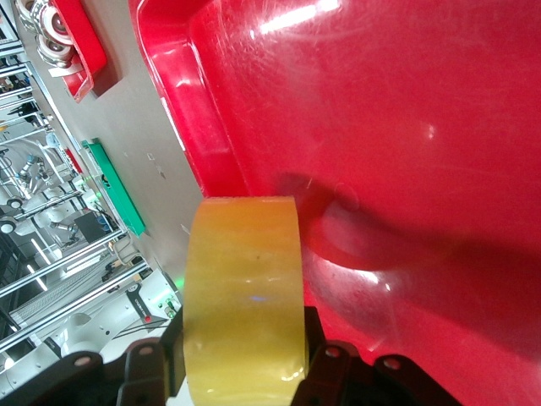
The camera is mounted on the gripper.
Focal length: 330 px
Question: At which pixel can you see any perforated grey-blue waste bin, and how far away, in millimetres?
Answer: not visible

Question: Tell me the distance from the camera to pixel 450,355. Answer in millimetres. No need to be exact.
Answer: 165

